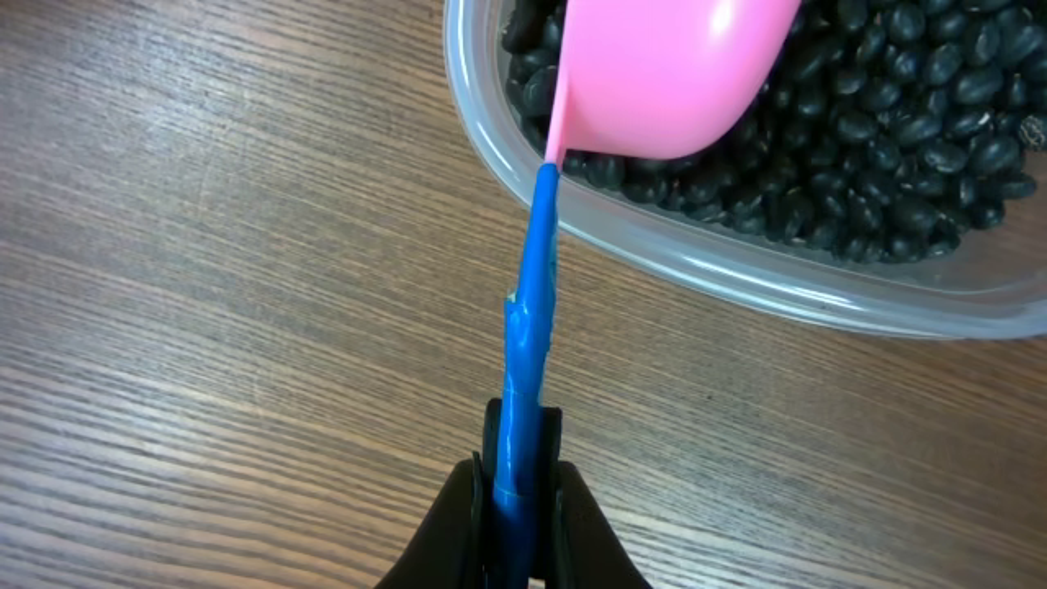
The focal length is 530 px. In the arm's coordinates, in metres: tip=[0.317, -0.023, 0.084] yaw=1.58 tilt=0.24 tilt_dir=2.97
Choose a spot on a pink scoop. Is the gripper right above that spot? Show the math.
Pink scoop: pixel (666, 59)
Going straight down, the gripper lands at: (516, 488)
Offset right in the picture ≈ 0.033 m
Offset up in the picture ≈ 0.080 m
Picture right, in the arm's axes = (cos(yaw), sin(yaw)) = (cos(1.58), sin(1.58)) = (-0.009, 1.000)
Picture up, in the arm's axes = (-sin(yaw), cos(yaw)) = (-1.000, -0.009)
Move = offset right × picture right + offset up × picture up = 0.033 × (-0.009, 1.000) + 0.080 × (-1.000, -0.009) = (-0.080, 0.032) m
New position = tip + move = (0.317, -0.023) + (-0.080, 0.032) = (0.237, 0.009) m
Distance to move = √((-0.080)² + 0.032²) = 0.086 m
Lined up (within 0.02 m)? 0.086 ≥ 0.02, so no
